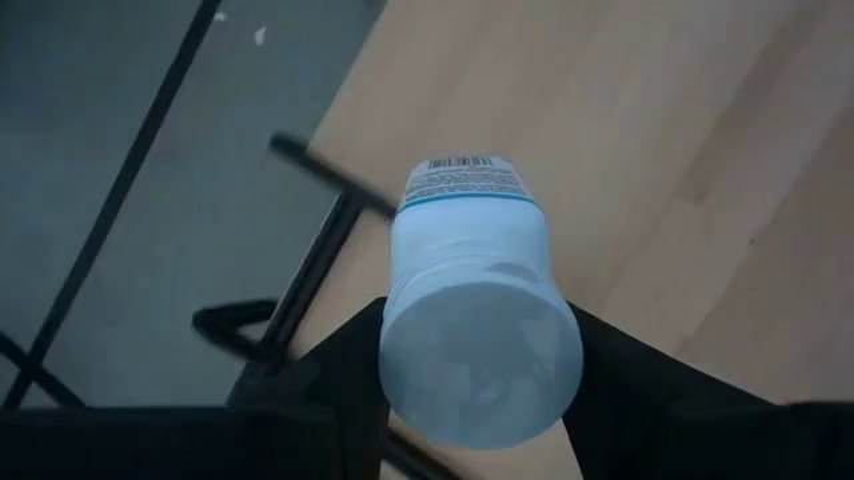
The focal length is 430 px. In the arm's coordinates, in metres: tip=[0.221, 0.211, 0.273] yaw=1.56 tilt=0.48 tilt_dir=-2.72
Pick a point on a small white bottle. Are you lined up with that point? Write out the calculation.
Small white bottle: pixel (482, 358)
Where the gripper would land: (470, 319)
Error right in the picture ≈ 0.006 m
Error up in the picture ≈ -0.005 m
Picture right, in the arm's axes = (cos(yaw), sin(yaw)) = (cos(1.56), sin(1.56)) = (0.011, 1.000)
Picture up, in the arm's axes = (-sin(yaw), cos(yaw)) = (-1.000, 0.011)
Move = error right × picture right + error up × picture up = 0.006 × (0.011, 1.000) + (-0.005) × (-1.000, 0.011) = (0.005, 0.006) m
Goal = tip + move = (0.221, 0.211) + (0.005, 0.006) = (0.226, 0.217) m
Distance to move = √(0.005² + 0.006²) = 0.008 m
Lined up (within 0.02 m)? 0.008 < 0.02, so yes
